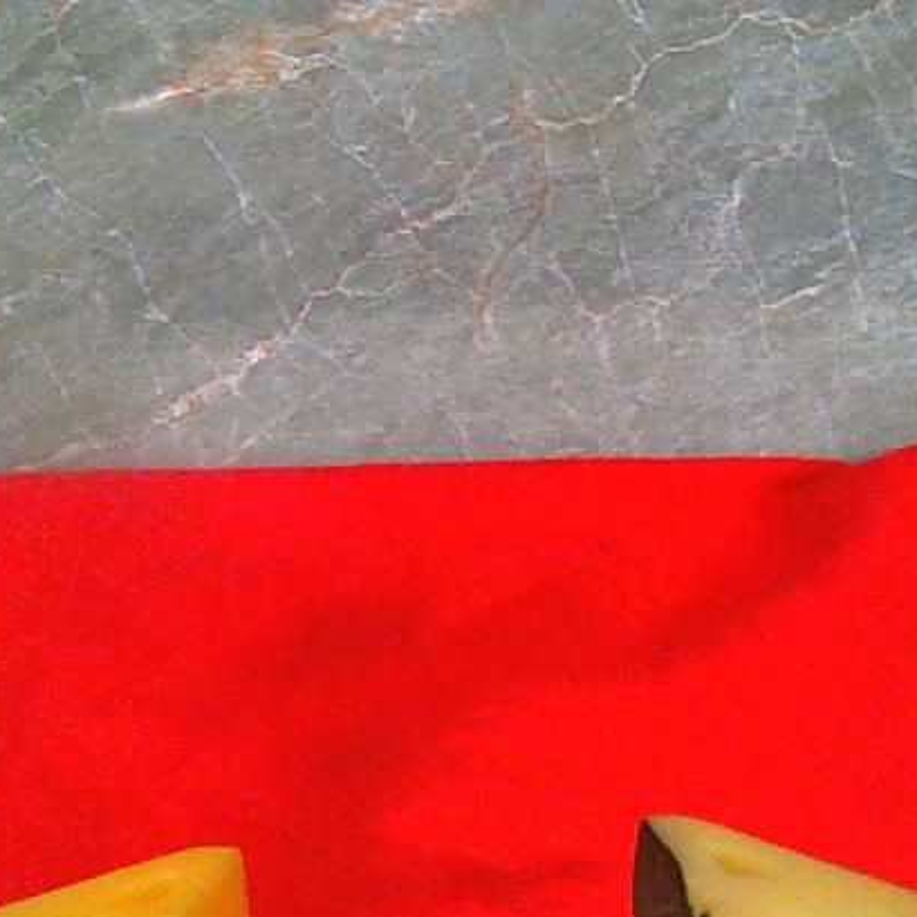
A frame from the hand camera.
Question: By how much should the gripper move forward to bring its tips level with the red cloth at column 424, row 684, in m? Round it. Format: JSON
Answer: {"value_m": 0.05}

